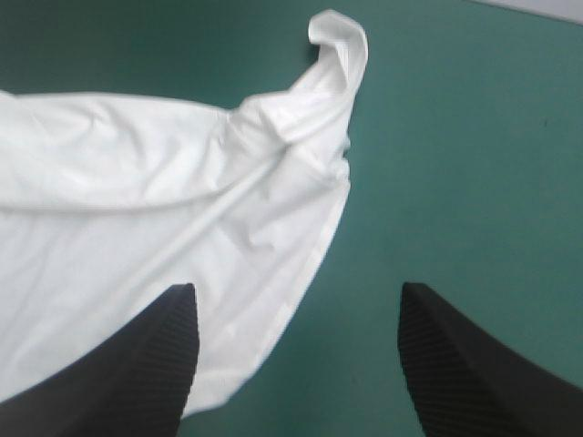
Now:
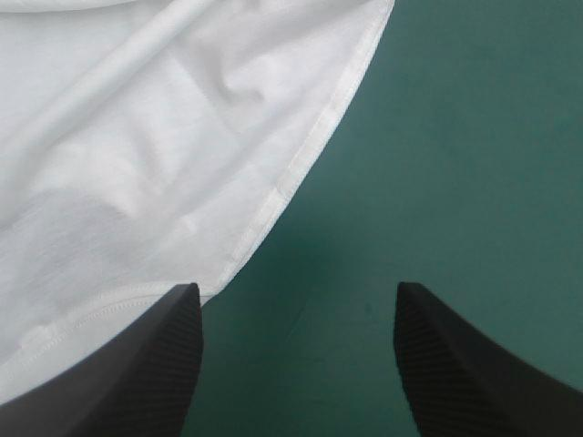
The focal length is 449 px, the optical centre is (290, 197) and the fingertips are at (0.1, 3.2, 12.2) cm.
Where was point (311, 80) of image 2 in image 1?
[303, 234]
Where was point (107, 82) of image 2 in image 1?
[178, 247]
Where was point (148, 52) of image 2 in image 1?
[203, 227]
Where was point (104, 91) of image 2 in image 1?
[176, 252]
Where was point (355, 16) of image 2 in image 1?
[327, 196]
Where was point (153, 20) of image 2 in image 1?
[206, 209]
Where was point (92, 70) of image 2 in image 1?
[170, 241]
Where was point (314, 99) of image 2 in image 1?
[306, 245]
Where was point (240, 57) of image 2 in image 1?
[258, 225]
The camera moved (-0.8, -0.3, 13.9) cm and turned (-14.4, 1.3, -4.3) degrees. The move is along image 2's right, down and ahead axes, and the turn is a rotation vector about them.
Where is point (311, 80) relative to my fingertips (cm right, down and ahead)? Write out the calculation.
Same point in image 1: (303, 234)
Lens distortion: small
With the camera's turn undone = (303, 234) rotated by (14.4, -1.3, 4.3) degrees = (294, 121)
Shift in y = 121 - 80 = 41 px
Pixels from centre = 121 - 197 = -76 px
Depth = (focal length × move down - pixels from centre × move ahead) / shift = (449 × (-0.3) - (-76) × 13.9) / 41 = (-134.7 - (-1056.4)) / 41 = 921.7 / 41 = 22.5 cm
Right of the camera = (x - centre x) × depth / focal length = (311 - 290) × 22.5 / 449 = 1.1 cm
Down from the camera = (y - centre y) × depth / focal length = (80 - 197) × 22.5 / 449 = -5.9 cm
Offset = (right, down, depth) - fingertips = (1.1, -5.9, 22.5) - (0.1, 3.2, 12.2) = (1.0, -9.1, 10.3) cm
Would closing now pinch that exact spot? no
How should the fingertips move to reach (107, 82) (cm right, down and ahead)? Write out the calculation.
Same point in image 1: (178, 247)
Lens distortion: small
With the camera's turn undone = (178, 247) rotated by (14.4, -1.3, 4.3) degrees = (167, 125)
Shift in x = 167 - 107 = 60 px
Pixels from centre = 167 - 290 = -123 px
Depth = (focal length × move right - pixels from centre × move ahead) / shift = (449 × (-0.8) - (-123) × 13.9) / 60 = (-359.2 - (-1709.7)) / 60 = 1350.5 / 60 = 22.5 cm
Right of the camera = (x - centre x) × depth / focal length = (107 - 290) × 22.5 / 449 = -9.2 cm
Down from the camera = (y - centre y) × depth / focal length = (82 - 197) × 22.5 / 449 = -5.8 cm
Offset = (right, down, depth) - fingertips = (-9.2, -5.8, 22.5) - (0.1, 3.2, 12.2) = (-9.3, -9.0, 10.3) cm
Would closing now pinch that exact spot? no
